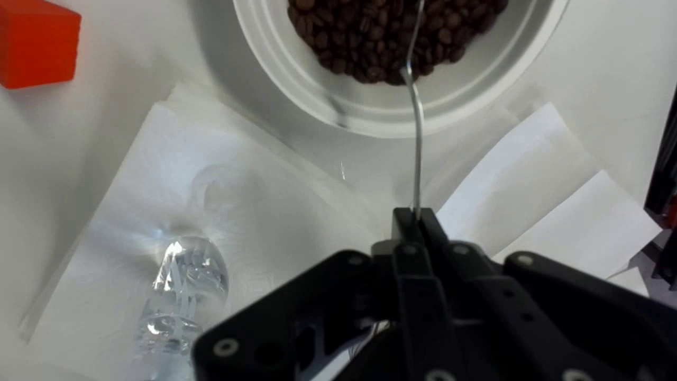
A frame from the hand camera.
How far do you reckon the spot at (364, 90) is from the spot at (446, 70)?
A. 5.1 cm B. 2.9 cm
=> A. 5.1 cm
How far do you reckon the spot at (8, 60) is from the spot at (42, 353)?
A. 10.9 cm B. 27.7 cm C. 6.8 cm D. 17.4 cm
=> B. 27.7 cm
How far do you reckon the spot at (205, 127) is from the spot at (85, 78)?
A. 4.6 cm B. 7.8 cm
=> B. 7.8 cm
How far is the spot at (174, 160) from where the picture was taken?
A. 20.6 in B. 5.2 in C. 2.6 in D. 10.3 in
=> D. 10.3 in
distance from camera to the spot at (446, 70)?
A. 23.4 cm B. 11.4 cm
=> A. 23.4 cm
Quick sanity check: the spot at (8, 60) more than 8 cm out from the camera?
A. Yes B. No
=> A. Yes
